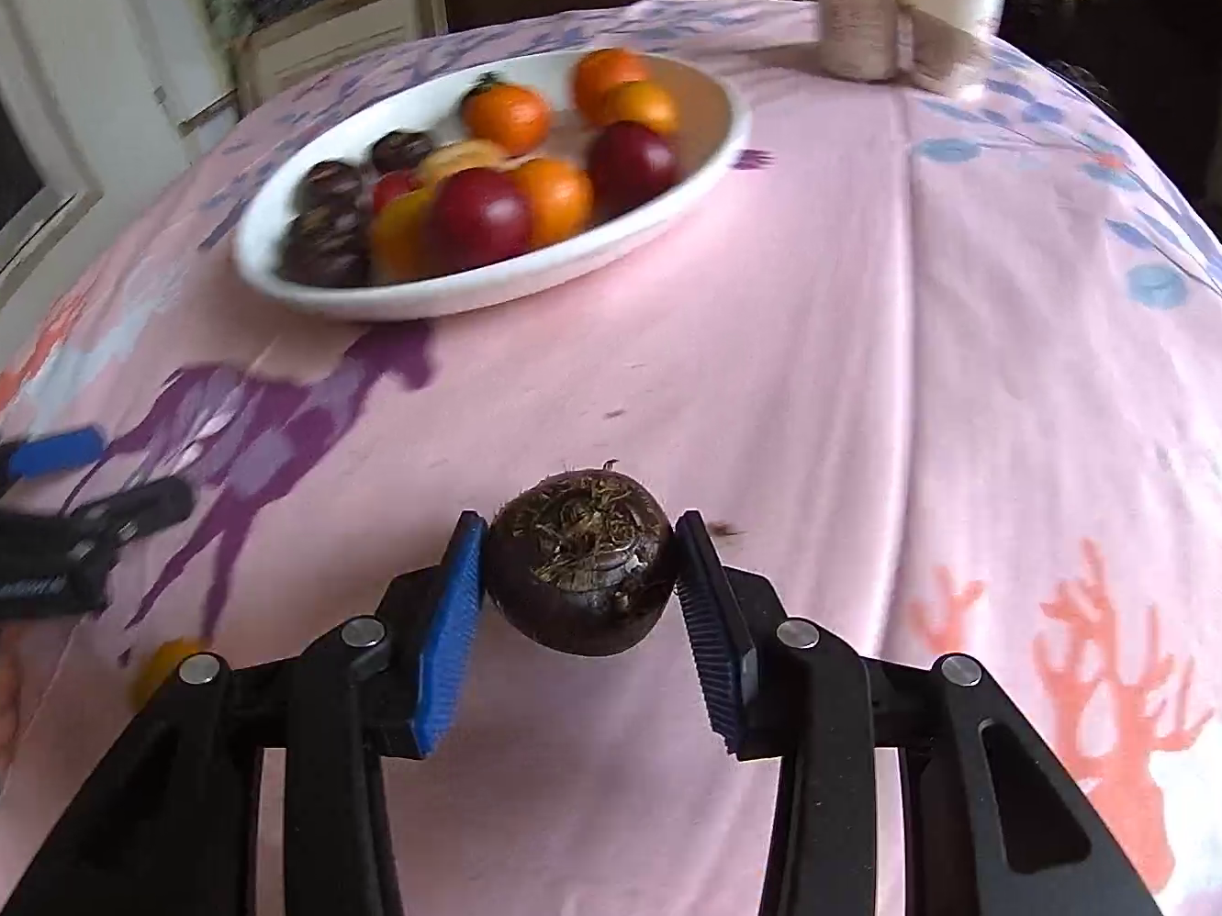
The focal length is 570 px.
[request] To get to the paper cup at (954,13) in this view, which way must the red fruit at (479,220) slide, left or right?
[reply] right
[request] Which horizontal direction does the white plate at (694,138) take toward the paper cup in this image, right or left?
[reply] right
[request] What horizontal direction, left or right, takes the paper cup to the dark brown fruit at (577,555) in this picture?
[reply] left
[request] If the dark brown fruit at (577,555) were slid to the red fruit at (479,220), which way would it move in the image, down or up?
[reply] up
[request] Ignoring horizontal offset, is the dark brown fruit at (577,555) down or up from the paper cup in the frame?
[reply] down
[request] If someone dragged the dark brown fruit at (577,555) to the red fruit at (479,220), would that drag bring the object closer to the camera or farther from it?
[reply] farther
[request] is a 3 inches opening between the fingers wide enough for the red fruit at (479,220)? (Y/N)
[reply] Y
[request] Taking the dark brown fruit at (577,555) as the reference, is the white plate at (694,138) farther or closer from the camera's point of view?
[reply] farther
